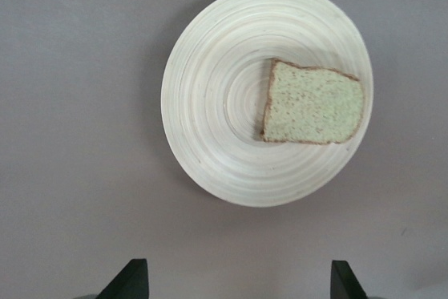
1. How do I get my jaws over to the plate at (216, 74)? Need all three directions. Answer in a sentence.
Measured from the fingertips in the gripper frame, the plate lies 4.7 centimeters to the left, 15.7 centimeters up and 26.8 centimeters forward.
2. Distance between end-effector fingertips and the bread at (314, 106)? Answer in a sentence.
The straight-line distance between the gripper tips and the bread at (314, 106) is 33.1 centimeters.
